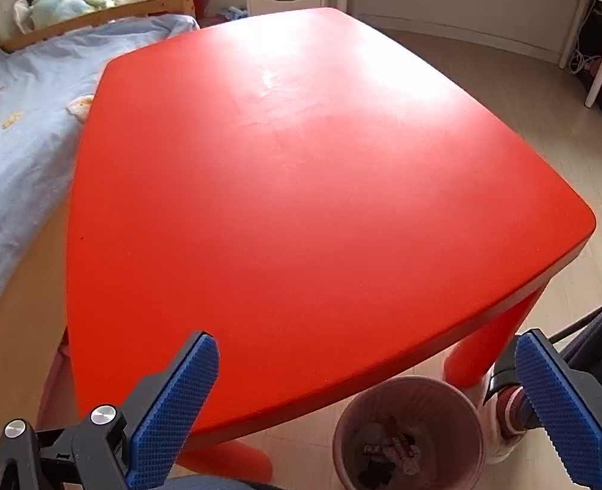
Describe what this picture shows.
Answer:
An open gripper with blue pads is in front of a red table, with a bin holding some rubbish on the floor below and a bed with light blue bedding to the left.
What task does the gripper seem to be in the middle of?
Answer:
No clear task is visible, as the open gripper is just held over an empty tabletop and holds nothing.
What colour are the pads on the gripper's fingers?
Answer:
The pads on the gripper's fingers are blue.
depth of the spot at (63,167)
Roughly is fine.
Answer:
It's roughly 57 cm from the lens.
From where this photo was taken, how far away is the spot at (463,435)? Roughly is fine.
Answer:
It's about 46 cm away.
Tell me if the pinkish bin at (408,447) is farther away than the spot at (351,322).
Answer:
yes
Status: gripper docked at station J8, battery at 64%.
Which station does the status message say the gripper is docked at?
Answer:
The gripper is docked at station J8.
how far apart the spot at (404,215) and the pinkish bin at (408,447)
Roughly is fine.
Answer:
~46 cm
